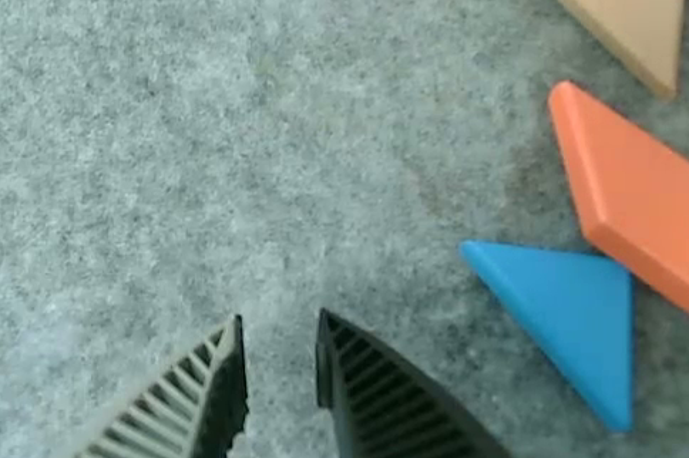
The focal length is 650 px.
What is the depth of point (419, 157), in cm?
13.4
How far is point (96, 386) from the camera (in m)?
0.14
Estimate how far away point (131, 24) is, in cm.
14.6
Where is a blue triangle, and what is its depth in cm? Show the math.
Location: (571, 325)
Edge pixels: (538, 342), (625, 269)
Size in pixels = sqrt((625 - 538)^2 + (342 - 269)^2) = 114 px
Physical size: about 2.2 cm
Depth = focal length * physical size / size in pixels = 650 * 2.2 / 114 = 12.5 cm
